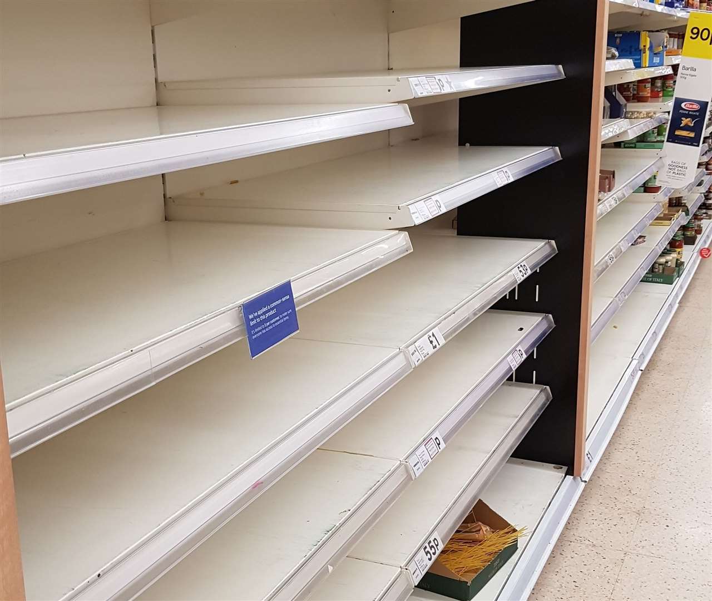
* **distance camera to the white metal shelf located at (361, 84):** 2.2 meters
